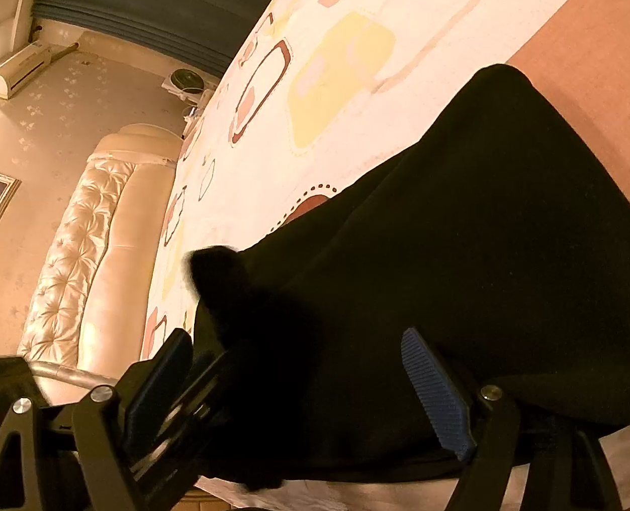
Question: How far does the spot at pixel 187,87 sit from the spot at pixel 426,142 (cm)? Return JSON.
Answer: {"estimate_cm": 279.6}

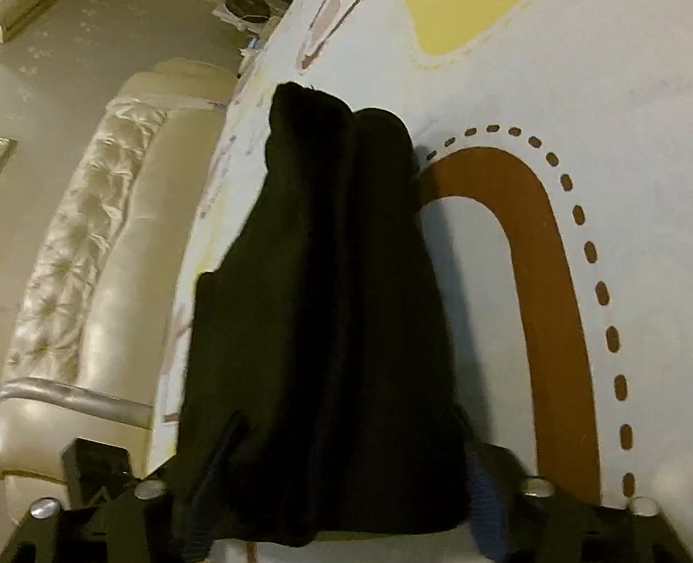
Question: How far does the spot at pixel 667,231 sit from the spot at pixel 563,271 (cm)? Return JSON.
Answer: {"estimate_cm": 3.2}

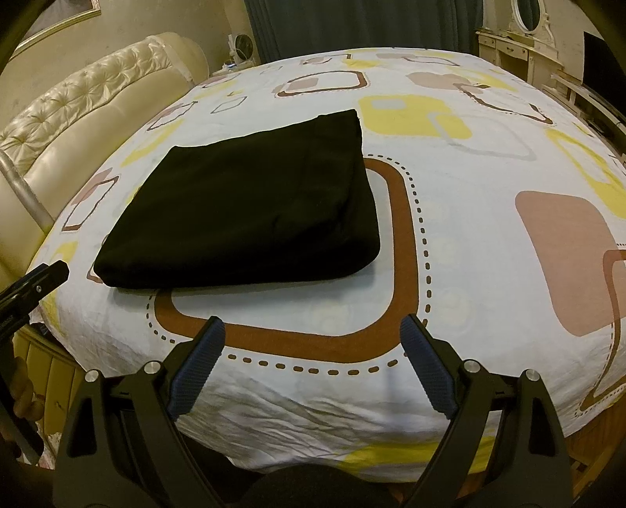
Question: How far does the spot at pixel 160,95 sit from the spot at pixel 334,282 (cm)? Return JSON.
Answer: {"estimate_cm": 148.9}

